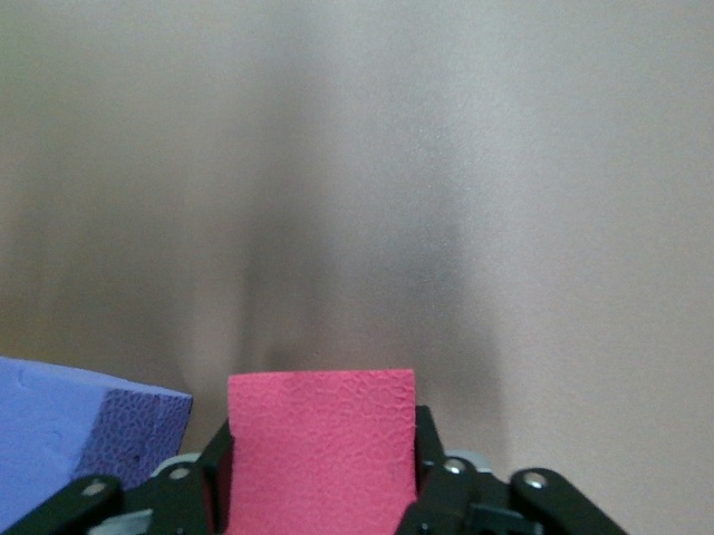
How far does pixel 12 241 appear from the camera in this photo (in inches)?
9.19

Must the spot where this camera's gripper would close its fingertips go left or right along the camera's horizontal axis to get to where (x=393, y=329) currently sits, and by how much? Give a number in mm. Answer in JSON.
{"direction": "right", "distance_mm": 26}

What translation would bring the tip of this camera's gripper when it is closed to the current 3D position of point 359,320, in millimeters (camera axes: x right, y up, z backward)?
(11, 36, -33)

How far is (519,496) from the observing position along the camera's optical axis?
0.102 metres

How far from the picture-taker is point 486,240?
0.667 ft

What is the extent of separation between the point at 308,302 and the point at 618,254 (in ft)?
0.470

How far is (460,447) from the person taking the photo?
6.90 inches

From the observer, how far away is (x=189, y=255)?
0.218m

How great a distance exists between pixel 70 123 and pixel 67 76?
38 mm

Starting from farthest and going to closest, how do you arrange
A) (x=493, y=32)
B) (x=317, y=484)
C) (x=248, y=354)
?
(x=493, y=32) > (x=248, y=354) > (x=317, y=484)

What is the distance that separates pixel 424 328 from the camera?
7.60 inches

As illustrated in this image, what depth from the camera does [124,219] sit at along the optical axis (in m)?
0.230

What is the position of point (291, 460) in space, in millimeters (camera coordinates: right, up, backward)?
(-20, -58, -129)

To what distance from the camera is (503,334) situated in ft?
0.617

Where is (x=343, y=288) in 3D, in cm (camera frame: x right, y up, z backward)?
(-0.8, -0.9, -20.3)

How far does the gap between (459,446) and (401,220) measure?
0.345ft

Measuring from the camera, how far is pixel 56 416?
139mm

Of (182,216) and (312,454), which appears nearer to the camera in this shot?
(312,454)

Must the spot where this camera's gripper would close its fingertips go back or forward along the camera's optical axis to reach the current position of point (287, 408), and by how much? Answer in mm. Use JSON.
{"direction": "back", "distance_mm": 31}

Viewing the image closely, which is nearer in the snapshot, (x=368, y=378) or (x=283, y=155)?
(x=368, y=378)

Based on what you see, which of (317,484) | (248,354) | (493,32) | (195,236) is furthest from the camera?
(493,32)

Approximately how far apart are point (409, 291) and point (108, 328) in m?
0.148

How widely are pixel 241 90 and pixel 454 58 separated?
0.405ft

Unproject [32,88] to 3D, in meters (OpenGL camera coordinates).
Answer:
(-0.206, 0.114, -0.270)

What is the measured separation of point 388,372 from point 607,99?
7.49 inches

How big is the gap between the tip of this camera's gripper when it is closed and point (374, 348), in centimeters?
4.1
